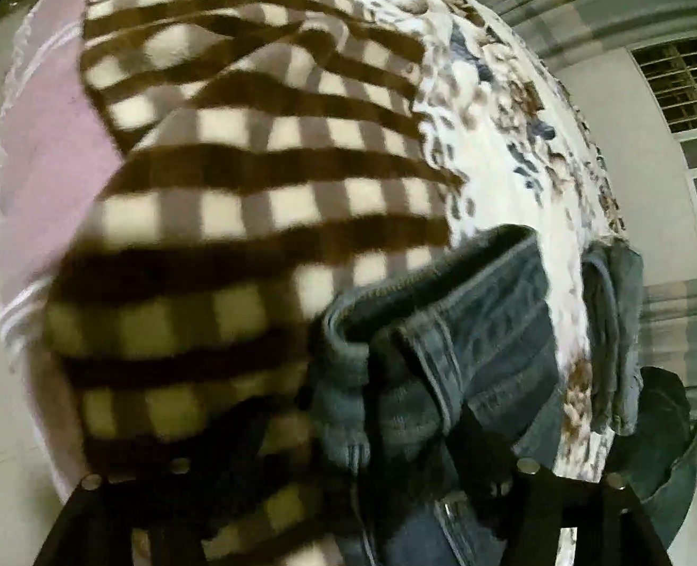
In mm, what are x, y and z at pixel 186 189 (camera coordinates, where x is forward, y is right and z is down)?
(99, -55, -33)

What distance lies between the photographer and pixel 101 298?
0.079 meters

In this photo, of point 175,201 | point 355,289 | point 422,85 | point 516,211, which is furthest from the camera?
point 516,211

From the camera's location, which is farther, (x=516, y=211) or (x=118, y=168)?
(x=516, y=211)

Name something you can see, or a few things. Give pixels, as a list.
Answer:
- blue jeans (461, 335)

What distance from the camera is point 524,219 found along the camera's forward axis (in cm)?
26.4

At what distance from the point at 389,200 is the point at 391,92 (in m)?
0.076

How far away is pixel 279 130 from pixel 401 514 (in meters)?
0.154

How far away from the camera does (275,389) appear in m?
0.108

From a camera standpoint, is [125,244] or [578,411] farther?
[578,411]

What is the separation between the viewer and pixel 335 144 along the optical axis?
0.138 metres

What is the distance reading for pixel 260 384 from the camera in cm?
10.6

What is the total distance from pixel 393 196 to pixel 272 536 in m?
0.158

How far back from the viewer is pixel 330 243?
5.12 inches

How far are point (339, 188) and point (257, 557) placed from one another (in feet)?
0.503

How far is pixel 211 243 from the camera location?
102 millimetres

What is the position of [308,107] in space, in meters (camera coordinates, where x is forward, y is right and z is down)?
(0.132, -0.018, -0.080)

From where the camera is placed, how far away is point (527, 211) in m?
0.274
